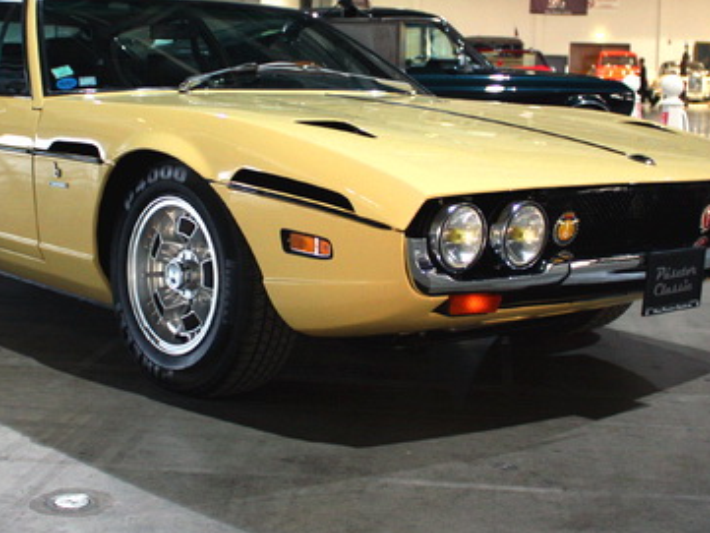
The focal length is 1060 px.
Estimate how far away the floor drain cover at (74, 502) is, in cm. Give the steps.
Endpoints: (32, 502), (107, 502)
True size ≈ 16.2 cm
Size in the image = 107 - 32 = 75 px
Depth = focal length × true size / size in the image = 1060 × 16.2 / 75 = 229.0 cm
